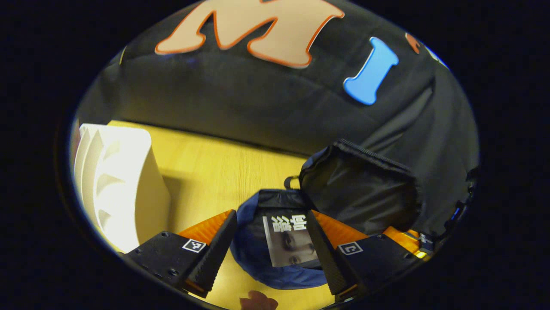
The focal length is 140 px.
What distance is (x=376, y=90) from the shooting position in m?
0.299

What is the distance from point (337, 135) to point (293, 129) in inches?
6.83

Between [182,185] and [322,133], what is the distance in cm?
44.8

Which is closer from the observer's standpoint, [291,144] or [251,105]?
[251,105]

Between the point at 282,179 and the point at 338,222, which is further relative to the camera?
the point at 282,179

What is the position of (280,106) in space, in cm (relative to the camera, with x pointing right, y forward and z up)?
(1.4, 33.7, 15.1)

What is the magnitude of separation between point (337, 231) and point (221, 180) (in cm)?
30.7

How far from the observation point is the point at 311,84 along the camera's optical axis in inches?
11.28

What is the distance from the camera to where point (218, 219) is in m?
0.120

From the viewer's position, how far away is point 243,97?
30.2 cm

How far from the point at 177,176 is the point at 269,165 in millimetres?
277

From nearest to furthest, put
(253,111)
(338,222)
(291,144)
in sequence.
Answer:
(338,222) → (253,111) → (291,144)

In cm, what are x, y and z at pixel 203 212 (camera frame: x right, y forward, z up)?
(-15.6, 24.7, -13.3)

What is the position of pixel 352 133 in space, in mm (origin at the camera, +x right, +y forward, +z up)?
(293, 458, 103)

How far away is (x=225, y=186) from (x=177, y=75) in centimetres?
34.2

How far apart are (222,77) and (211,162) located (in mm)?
256

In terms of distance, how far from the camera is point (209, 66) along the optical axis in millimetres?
213

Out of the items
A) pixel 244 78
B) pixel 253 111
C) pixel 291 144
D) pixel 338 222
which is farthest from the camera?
pixel 291 144

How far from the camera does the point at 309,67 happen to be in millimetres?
246

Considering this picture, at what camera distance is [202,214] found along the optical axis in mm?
242

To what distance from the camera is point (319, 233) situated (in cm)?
10.0

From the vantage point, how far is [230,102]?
0.307 metres
